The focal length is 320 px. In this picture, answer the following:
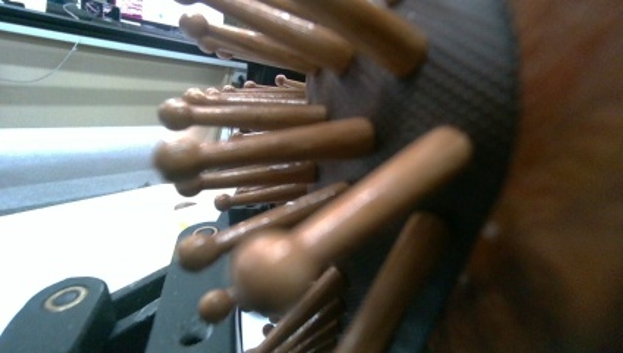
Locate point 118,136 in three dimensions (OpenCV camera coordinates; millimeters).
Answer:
(-920, -194, 1509)

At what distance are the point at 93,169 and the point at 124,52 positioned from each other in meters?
0.572

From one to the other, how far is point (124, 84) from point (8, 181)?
0.599 metres

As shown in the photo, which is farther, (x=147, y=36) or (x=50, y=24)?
(x=147, y=36)

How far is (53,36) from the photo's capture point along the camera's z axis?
1.154 metres

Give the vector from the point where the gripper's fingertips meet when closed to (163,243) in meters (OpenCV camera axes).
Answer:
(-0.190, 0.074, 0.275)

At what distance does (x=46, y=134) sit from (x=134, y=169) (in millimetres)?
406

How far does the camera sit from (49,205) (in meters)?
1.328

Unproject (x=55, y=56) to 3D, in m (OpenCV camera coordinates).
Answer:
(-0.958, -0.449, 1.182)

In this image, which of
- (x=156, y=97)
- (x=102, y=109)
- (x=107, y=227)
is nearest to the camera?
(x=107, y=227)

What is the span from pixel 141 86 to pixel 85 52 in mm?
254

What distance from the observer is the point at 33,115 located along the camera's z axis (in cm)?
120.8

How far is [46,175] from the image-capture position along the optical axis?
1379 millimetres

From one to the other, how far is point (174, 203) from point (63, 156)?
125.2 cm

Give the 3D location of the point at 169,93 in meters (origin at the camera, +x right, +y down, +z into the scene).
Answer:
(-0.706, -0.415, 1.583)

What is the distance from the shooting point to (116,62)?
52.95 inches

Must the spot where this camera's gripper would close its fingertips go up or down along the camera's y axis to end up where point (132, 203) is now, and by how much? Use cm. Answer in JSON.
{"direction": "down", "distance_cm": 3.2}

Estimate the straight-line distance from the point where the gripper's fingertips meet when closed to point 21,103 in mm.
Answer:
1535

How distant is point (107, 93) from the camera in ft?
4.500

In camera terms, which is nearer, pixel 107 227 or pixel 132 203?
pixel 107 227

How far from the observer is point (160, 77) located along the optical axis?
59.62 inches

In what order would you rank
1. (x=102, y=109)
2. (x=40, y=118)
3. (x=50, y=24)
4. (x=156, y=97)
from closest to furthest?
(x=50, y=24), (x=40, y=118), (x=102, y=109), (x=156, y=97)

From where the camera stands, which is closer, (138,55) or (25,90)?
(25,90)

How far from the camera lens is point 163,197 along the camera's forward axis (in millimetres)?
495

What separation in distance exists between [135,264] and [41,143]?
4.356ft

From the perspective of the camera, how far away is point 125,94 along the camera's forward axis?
1.430 metres
